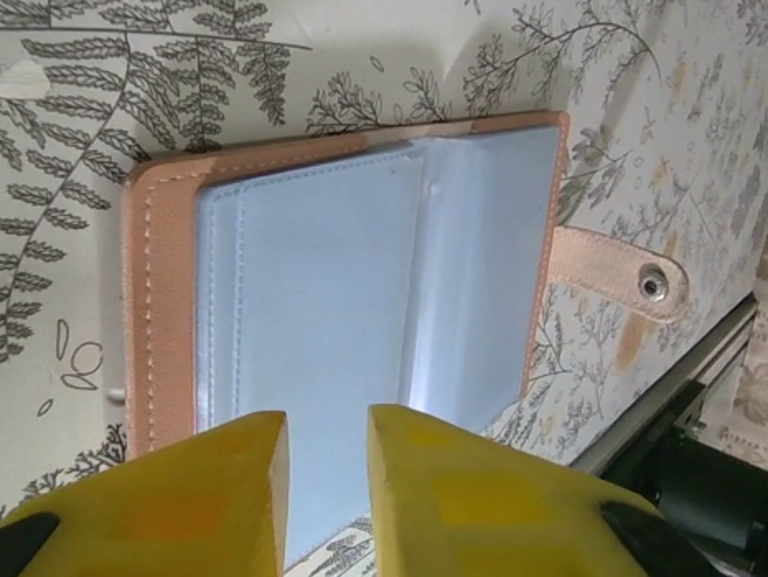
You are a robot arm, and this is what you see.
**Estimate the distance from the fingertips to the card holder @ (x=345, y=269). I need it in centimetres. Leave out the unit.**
4.8

